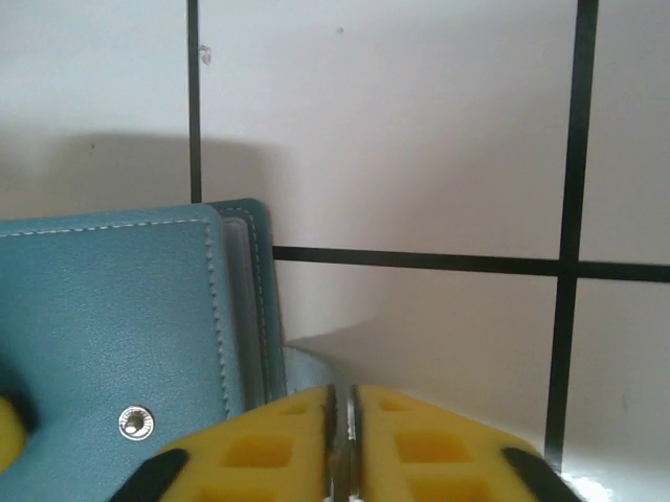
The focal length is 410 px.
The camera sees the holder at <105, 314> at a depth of 3.8 inches.
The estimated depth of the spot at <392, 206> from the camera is 4.1 inches.
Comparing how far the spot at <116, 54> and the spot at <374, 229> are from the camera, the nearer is the spot at <374, 229>.
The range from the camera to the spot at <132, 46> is 4.9 inches.
